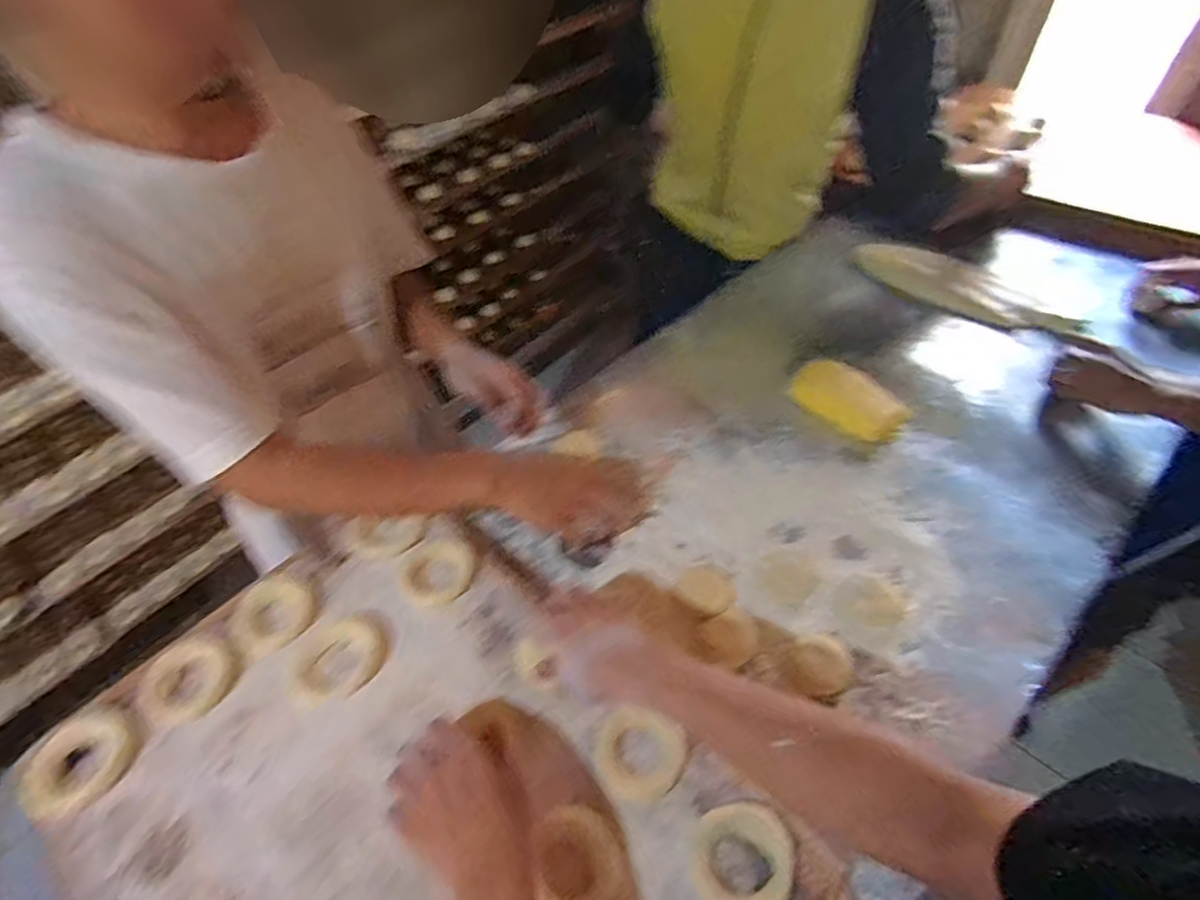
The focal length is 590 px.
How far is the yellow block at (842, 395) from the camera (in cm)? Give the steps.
Endpoints: (797, 370), (899, 432)
Actual size ≈ 16.5 cm
Size in pixels = √((899 - 797)² + (432 - 370)²) = 119 px
Distance from the camera = focal length × actual size / size in pixels = 590 × 16.5 / 119 = 81.8 cm
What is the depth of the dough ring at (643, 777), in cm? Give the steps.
Endpoints: (639, 707), (639, 802)
Actual size ≈ 8.3 cm
Size in pixels = 802 - 707 = 95 px
Distance from the camera = focal length × actual size / size in pixels = 590 × 8.3 / 95 = 51.5 cm
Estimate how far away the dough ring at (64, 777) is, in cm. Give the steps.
Endpoints: (23, 807), (130, 718)
Actual size ≈ 12.3 cm
Size in pixels = √((130 - 23)² + (807 - 718)²) = 139 px
Distance from the camera = focal length × actual size / size in pixels = 590 × 12.3 / 139 = 52.2 cm
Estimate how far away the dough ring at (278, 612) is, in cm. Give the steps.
Endpoints: (235, 638), (312, 586)
Actual size ≈ 9.8 cm
Size in pixels = √((312 - 235)² + (638 - 586)²) = 93 px
Distance from the camera = focal length × actual size / size in pixels = 590 × 9.8 / 93 = 62.2 cm
